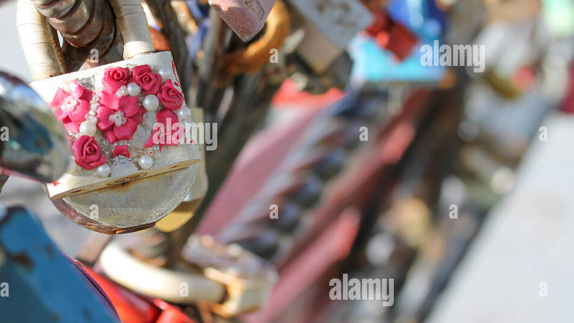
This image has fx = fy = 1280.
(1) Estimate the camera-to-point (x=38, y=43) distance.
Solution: ~37.5 centimeters.
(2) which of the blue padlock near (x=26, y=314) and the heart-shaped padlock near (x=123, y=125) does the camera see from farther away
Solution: The heart-shaped padlock.
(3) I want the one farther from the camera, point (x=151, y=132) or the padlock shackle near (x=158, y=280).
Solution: The padlock shackle near (x=158, y=280).
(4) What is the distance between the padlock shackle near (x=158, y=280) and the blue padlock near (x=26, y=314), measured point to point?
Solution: ~18.0 centimeters.
